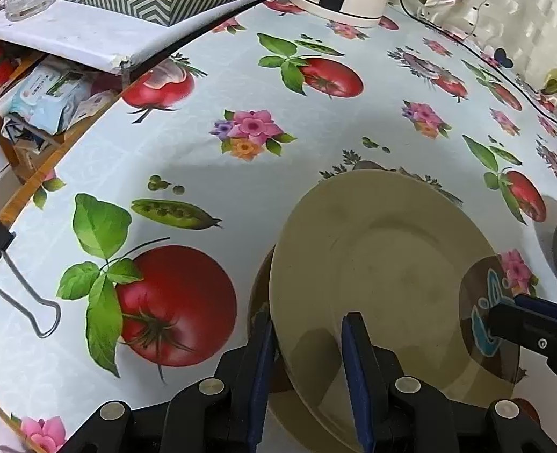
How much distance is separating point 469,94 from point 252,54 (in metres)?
0.29

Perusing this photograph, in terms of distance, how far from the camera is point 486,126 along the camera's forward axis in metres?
0.33

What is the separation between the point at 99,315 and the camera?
0.15 m

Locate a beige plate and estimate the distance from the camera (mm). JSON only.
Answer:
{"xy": [382, 265], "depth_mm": 152}

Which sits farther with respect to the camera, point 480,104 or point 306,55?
point 480,104

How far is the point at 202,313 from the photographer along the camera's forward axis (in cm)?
16.6

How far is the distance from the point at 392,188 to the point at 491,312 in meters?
0.09

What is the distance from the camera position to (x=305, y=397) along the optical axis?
102 mm

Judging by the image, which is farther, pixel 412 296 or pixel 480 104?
pixel 480 104

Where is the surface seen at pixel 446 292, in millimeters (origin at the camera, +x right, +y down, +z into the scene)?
(88, 35, 156)

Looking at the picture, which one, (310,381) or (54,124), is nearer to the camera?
(310,381)

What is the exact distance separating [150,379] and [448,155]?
296mm

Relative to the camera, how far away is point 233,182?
8.32 inches

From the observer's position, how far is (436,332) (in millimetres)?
143

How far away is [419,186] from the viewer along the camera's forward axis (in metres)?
0.17

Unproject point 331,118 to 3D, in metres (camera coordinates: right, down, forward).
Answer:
(0.043, -0.091, 0.264)

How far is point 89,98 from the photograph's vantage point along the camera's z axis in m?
0.54

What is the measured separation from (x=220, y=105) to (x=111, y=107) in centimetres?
8.8
